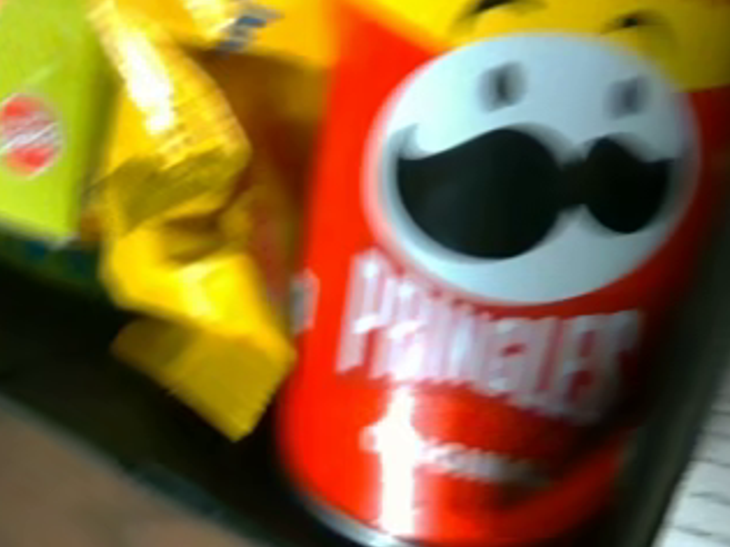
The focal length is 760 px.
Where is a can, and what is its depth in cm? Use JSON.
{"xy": [550, 61], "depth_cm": 8.3}
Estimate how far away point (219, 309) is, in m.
0.12
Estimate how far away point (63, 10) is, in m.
0.12
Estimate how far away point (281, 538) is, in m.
0.11
